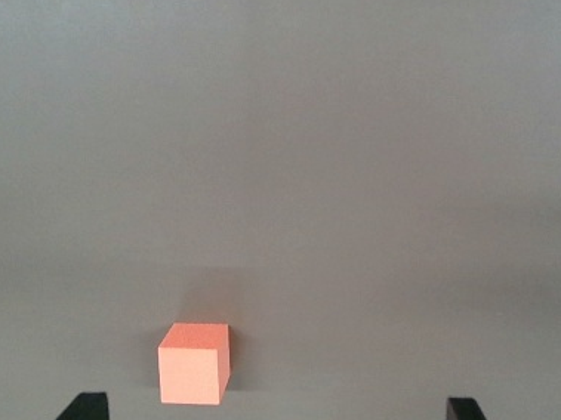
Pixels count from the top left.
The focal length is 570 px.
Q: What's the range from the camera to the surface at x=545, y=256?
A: 582 mm
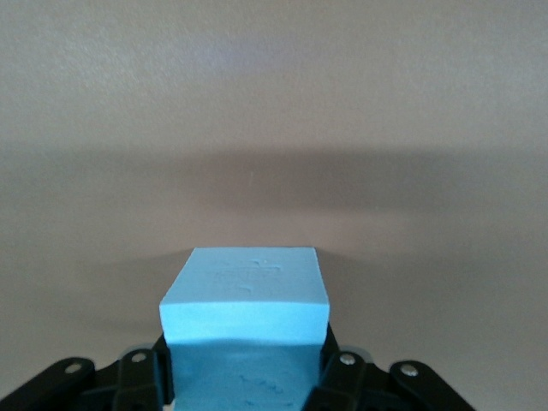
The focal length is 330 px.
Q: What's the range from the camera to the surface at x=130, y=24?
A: 144 mm
